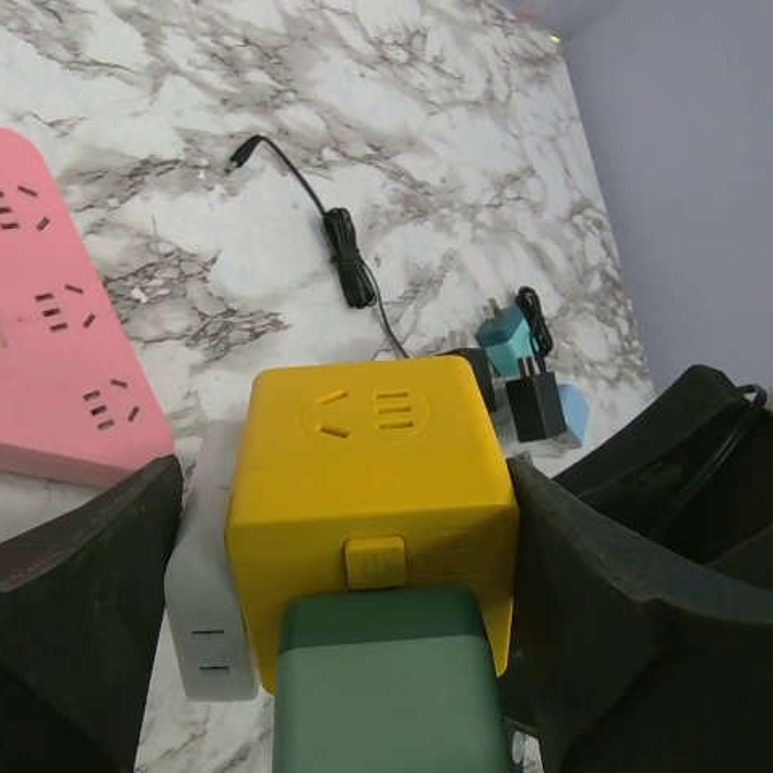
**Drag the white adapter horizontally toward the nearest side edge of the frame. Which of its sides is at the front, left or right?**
Left.

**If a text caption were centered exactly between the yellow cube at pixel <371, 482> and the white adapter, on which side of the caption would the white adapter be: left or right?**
Left.

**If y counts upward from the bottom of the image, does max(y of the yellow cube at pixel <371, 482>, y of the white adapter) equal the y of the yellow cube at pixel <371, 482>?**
Yes.

